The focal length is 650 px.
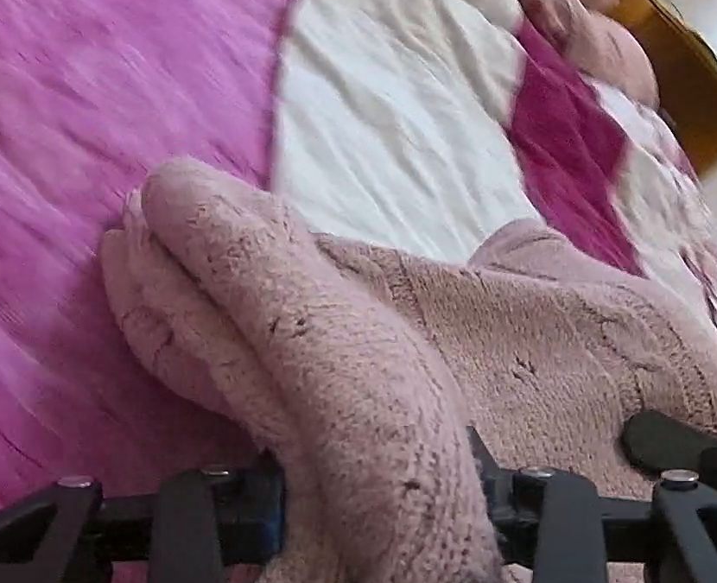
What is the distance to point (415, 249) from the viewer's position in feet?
1.308

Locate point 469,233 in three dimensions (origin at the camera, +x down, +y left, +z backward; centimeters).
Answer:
(-4.1, -7.8, -45.2)

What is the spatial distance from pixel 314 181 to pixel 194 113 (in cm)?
8.1

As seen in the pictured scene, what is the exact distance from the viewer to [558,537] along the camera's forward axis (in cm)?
8.0

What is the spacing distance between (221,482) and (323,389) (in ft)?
0.087

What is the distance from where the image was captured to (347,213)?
37.2cm

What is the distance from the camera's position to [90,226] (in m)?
0.243

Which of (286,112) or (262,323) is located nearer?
(262,323)

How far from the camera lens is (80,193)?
0.812 ft

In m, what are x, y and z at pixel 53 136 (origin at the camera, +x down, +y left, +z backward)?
(-0.066, 0.132, -0.252)

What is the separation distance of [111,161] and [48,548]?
0.746ft

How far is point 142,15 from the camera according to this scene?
0.349 m

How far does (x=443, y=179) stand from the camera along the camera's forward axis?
468mm

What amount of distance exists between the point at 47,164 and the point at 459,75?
0.486 metres

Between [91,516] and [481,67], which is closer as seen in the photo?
[91,516]

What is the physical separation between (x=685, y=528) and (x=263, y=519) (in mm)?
64

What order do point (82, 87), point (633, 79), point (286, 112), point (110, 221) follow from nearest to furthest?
point (110, 221) → point (82, 87) → point (286, 112) → point (633, 79)

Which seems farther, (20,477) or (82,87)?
(82,87)

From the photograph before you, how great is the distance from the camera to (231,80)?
14.69 inches

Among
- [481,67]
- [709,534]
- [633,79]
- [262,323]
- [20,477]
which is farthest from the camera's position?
[633,79]

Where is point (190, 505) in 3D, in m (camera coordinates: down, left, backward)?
(0.032, 0.025, -0.090)

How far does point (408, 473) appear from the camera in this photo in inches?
4.28

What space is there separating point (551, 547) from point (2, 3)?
333mm
